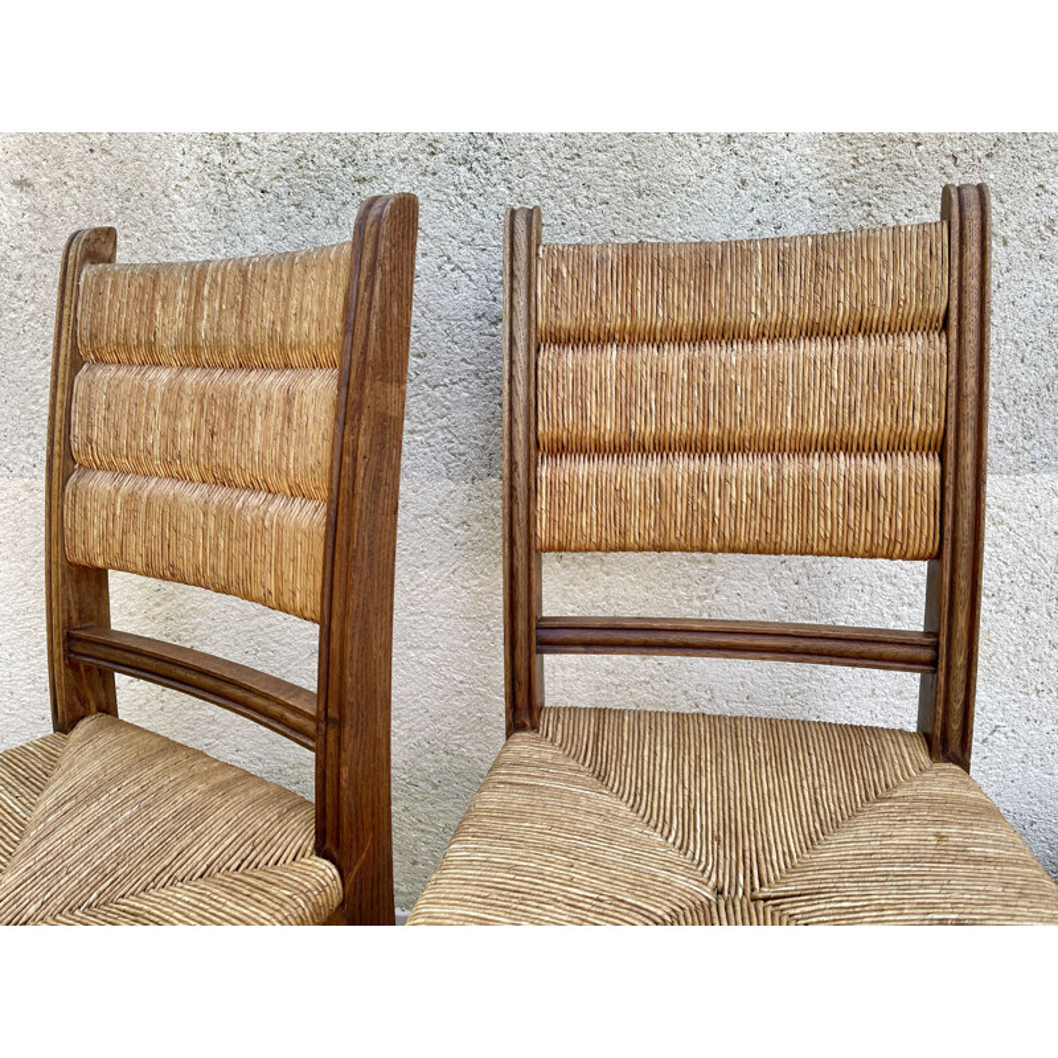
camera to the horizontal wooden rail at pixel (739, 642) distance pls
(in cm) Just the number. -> 99.6
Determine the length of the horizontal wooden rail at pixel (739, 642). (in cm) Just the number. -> 33.5
